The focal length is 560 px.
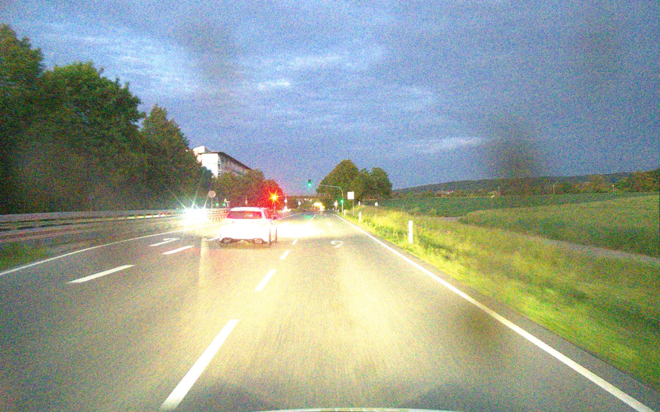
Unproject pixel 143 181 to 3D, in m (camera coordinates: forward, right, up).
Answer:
(64.19, -22.15, 2.40)

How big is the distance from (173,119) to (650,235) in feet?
211

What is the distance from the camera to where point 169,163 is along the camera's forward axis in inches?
2748

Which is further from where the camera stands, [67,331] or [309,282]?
[309,282]

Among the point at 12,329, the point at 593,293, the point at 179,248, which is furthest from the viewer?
the point at 179,248

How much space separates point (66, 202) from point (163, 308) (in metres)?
43.1

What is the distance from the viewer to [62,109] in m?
39.2

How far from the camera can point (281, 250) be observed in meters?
19.2

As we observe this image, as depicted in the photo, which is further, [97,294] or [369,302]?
[97,294]

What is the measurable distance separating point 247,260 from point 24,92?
91.3 ft

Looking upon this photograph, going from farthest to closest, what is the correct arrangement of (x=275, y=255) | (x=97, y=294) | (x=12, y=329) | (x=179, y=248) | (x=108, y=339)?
(x=179, y=248)
(x=275, y=255)
(x=97, y=294)
(x=12, y=329)
(x=108, y=339)

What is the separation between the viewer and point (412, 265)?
1457 cm

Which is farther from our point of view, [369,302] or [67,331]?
[369,302]

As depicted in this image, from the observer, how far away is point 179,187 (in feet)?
241

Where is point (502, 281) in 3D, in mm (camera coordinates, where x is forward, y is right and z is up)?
(12050, 3636, -1632)

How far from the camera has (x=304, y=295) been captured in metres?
9.63

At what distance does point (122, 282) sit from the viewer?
11014 mm

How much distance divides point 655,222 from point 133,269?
65.3 feet

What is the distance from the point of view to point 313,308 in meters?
8.39

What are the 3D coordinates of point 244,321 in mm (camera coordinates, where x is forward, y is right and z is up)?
(7375, -1211, -1509)

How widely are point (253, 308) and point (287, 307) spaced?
0.51m

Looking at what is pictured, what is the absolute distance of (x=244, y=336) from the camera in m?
6.56

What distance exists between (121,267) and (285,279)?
15.7 ft
